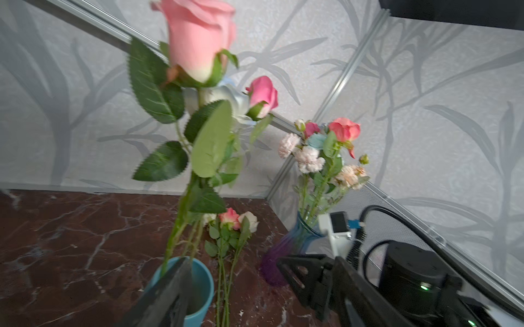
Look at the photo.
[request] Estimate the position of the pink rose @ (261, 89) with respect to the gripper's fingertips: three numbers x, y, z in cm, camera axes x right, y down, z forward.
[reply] (0.1, -15.0, 16.9)
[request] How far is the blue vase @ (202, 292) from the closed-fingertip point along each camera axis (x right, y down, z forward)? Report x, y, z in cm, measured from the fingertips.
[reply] (-7.5, 10.7, 14.5)
